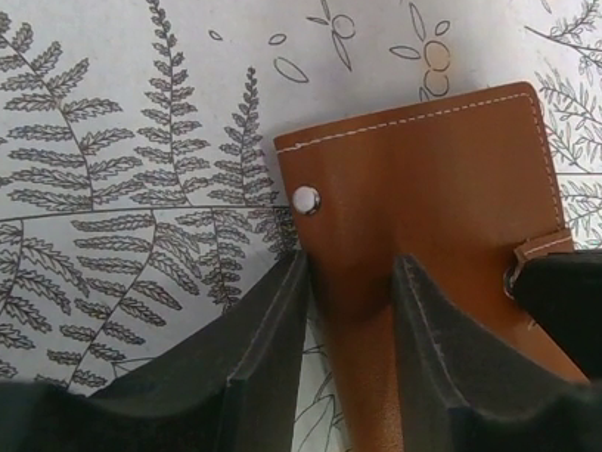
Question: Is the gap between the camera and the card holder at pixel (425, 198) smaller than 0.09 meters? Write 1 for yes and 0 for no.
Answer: 0

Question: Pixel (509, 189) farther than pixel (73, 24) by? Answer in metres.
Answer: 0.033

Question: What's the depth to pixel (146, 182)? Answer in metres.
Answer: 0.138

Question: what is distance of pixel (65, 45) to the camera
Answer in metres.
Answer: 0.132

